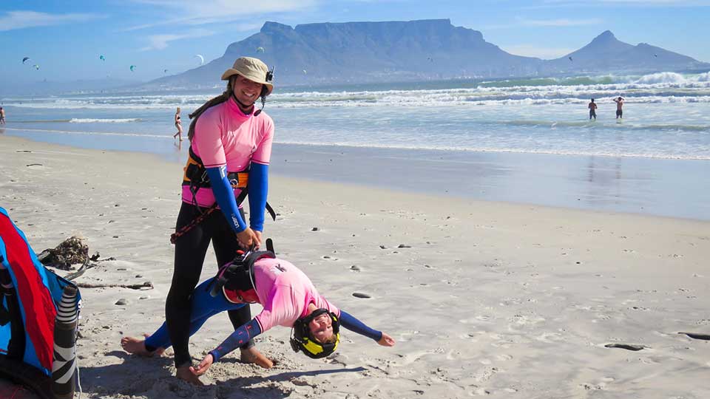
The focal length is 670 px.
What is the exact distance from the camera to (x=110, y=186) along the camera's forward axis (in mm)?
10148

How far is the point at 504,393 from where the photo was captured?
3.39m

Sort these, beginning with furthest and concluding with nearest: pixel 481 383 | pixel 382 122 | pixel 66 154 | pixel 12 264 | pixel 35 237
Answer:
pixel 382 122 > pixel 66 154 > pixel 35 237 > pixel 481 383 > pixel 12 264

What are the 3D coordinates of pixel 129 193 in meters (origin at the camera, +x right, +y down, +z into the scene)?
(-3.12, -0.08, 9.35)

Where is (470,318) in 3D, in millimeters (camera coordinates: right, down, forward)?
(775, 795, 4516)

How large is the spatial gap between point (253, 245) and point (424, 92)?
5460 centimetres

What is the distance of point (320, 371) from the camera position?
3.64 metres

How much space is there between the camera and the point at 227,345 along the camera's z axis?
9.81 ft

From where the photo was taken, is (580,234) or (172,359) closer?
(172,359)

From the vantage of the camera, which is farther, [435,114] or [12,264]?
[435,114]

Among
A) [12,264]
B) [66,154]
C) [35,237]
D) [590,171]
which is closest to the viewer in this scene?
[12,264]

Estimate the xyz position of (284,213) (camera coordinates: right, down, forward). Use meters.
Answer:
(-0.86, 0.18, 8.23)

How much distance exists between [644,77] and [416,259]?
49680 millimetres

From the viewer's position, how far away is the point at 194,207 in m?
3.43

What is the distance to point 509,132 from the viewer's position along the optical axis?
68.2 ft

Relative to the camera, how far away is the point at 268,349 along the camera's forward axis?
3.93m

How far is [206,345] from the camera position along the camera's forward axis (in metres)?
3.94

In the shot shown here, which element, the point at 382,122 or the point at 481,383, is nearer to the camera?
the point at 481,383

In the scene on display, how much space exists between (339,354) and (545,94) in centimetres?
3900

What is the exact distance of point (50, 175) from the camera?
11.3m

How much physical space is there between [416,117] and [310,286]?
2581 centimetres

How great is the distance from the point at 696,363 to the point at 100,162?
13374 mm

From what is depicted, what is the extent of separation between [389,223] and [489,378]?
436 centimetres
